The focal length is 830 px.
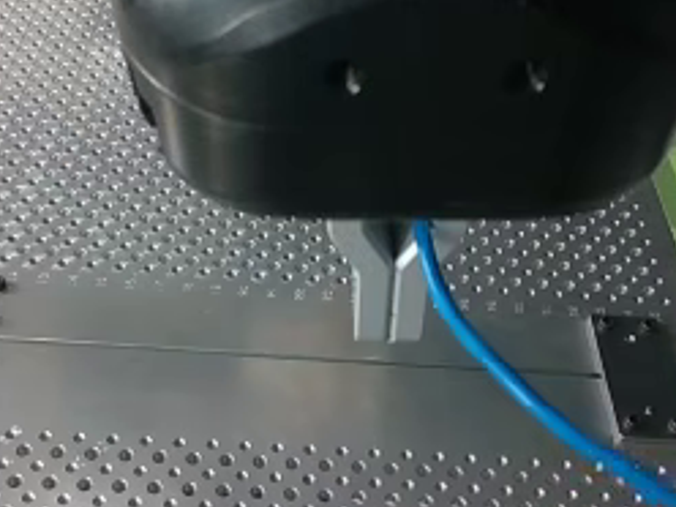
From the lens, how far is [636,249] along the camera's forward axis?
652 millimetres

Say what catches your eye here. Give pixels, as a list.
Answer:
- blue cable (524,393)

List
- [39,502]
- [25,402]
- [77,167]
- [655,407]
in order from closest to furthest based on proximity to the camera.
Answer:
[39,502] < [25,402] < [655,407] < [77,167]

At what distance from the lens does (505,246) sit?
64.0cm

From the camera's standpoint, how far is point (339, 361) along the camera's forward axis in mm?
553

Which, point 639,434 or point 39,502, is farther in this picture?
point 639,434

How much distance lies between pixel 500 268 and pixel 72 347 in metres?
0.312

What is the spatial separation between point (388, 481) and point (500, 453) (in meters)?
0.075

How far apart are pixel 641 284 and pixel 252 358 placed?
30.0 centimetres

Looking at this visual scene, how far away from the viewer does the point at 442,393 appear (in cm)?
54.3

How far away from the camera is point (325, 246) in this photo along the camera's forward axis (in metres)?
0.624

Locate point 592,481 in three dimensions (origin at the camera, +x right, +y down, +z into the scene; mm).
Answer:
(157, 140, 509)

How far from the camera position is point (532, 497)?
497mm

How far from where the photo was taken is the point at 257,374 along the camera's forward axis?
0.540 metres

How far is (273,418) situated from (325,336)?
7.4cm

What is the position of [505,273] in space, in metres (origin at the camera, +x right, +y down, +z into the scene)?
(0.125, 0.015, 0.621)

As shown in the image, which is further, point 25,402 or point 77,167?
point 77,167

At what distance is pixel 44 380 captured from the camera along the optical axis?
1.712 feet
